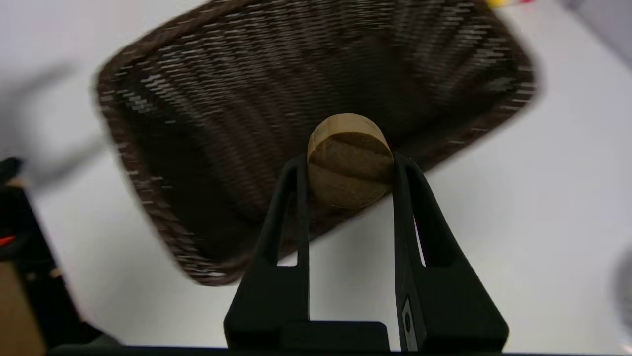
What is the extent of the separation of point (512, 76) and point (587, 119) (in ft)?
0.55

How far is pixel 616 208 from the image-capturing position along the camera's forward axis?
32.2 cm

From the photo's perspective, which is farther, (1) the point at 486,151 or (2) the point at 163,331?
(1) the point at 486,151

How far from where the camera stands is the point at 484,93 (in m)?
0.29

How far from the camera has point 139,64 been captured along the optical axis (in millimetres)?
262

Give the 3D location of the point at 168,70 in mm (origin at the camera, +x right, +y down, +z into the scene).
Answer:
(-133, -99, 282)

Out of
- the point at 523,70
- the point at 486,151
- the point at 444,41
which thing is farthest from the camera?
the point at 486,151

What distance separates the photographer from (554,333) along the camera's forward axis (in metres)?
0.29

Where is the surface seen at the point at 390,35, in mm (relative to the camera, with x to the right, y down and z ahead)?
(83, -168, 369)

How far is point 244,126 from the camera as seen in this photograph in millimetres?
344

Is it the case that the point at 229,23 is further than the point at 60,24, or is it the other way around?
the point at 60,24

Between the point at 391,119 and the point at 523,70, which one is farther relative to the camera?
the point at 391,119

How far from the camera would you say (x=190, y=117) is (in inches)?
13.12

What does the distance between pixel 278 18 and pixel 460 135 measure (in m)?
0.20

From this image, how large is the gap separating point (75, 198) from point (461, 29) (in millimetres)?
419

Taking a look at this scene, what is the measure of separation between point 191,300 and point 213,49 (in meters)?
0.24

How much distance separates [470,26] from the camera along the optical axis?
0.28 meters

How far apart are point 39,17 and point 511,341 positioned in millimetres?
642

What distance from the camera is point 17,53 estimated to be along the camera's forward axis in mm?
386

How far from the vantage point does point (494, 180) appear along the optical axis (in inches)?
13.06

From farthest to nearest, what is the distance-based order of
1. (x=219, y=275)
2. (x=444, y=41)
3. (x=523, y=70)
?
(x=444, y=41)
(x=523, y=70)
(x=219, y=275)

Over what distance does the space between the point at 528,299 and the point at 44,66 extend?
0.59 metres

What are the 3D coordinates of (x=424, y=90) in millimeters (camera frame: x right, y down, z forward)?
(116, -100, 349)
